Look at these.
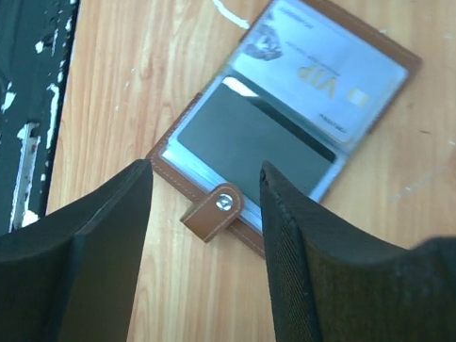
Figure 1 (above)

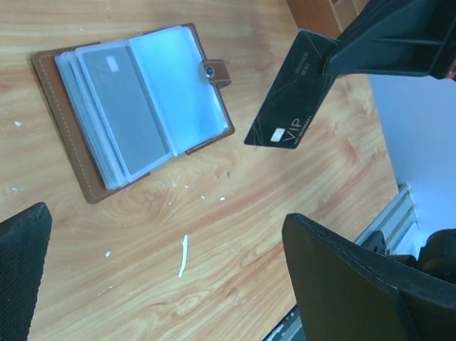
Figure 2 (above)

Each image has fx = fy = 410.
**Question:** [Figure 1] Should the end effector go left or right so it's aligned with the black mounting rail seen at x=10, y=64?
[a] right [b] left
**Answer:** b

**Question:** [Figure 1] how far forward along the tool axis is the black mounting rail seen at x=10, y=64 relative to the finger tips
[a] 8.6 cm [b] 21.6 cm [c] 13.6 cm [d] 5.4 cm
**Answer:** c

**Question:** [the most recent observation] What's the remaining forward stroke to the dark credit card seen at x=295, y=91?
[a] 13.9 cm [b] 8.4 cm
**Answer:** a

